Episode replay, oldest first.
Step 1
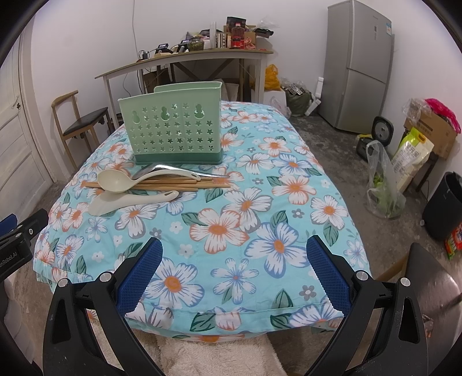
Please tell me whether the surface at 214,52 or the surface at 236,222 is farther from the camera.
surface at 214,52

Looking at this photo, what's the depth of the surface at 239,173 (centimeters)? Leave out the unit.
28.6

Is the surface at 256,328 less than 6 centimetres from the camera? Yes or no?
No.

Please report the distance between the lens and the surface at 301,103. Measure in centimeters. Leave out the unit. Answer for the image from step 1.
169.4

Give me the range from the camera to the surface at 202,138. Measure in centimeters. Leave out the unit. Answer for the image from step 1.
28.1

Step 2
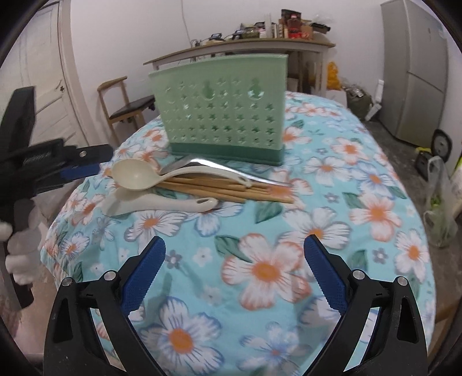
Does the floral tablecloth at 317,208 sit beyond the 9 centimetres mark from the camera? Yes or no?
Yes.

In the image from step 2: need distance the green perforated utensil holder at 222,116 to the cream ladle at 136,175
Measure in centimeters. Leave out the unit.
12.9

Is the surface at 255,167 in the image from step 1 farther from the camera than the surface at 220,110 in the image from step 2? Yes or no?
Yes.

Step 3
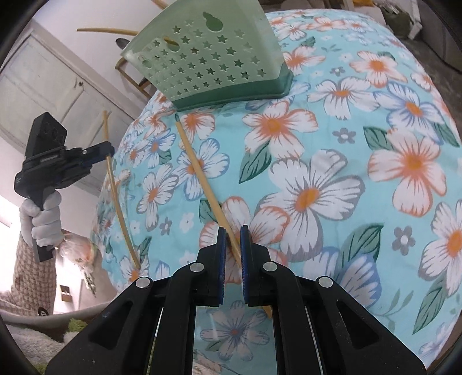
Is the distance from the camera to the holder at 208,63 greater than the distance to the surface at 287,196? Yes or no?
Yes.

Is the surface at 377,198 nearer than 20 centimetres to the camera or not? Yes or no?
Yes.

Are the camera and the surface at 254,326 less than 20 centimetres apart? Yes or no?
Yes.

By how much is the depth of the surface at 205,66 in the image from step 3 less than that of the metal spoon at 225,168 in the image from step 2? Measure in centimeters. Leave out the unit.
5.0

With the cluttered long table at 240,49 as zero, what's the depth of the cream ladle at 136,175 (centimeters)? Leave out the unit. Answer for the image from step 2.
-51.4

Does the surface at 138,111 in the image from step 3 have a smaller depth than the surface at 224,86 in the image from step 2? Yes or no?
No.

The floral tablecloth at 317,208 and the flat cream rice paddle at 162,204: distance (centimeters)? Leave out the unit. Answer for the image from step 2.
16.3

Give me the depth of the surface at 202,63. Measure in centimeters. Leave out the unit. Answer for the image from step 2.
15.9

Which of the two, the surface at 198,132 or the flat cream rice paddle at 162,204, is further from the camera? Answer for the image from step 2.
surface at 198,132

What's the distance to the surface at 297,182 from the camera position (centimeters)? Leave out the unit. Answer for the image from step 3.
11.2

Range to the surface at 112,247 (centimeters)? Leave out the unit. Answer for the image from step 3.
19.4

